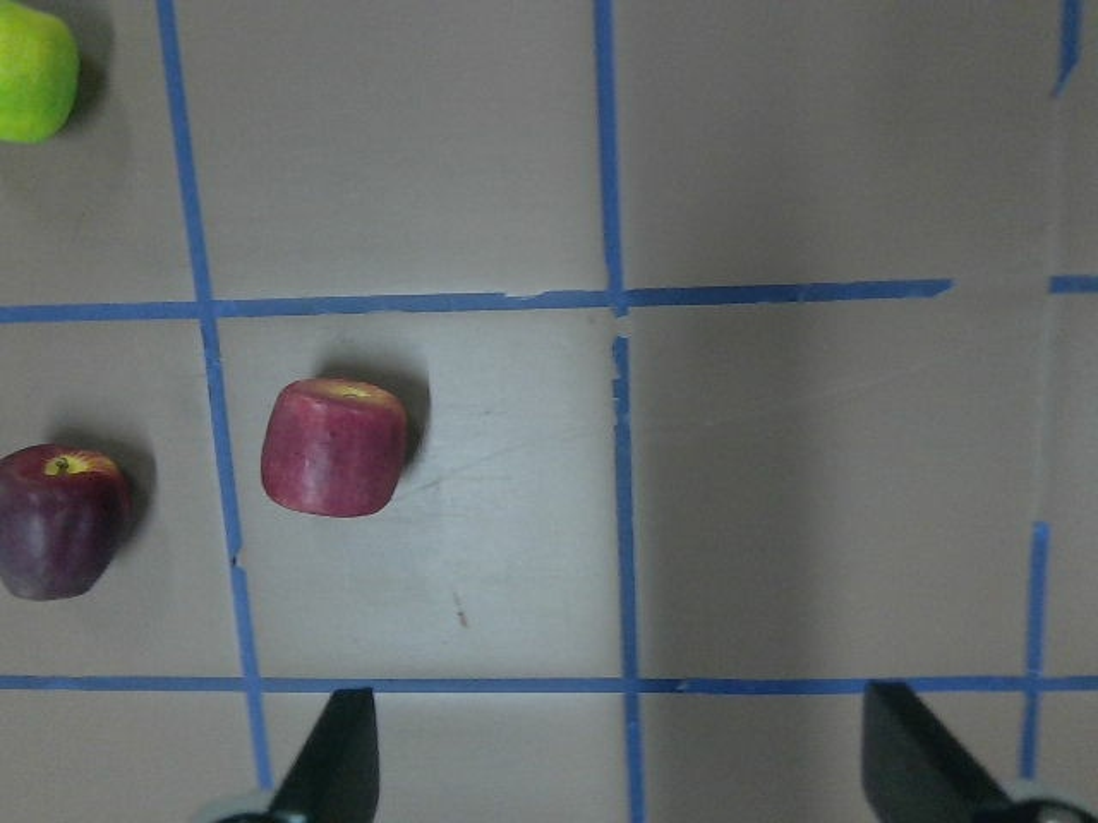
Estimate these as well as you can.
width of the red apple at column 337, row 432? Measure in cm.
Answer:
approx. 7.1cm
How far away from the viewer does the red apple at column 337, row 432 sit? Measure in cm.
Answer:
approx. 41.1cm
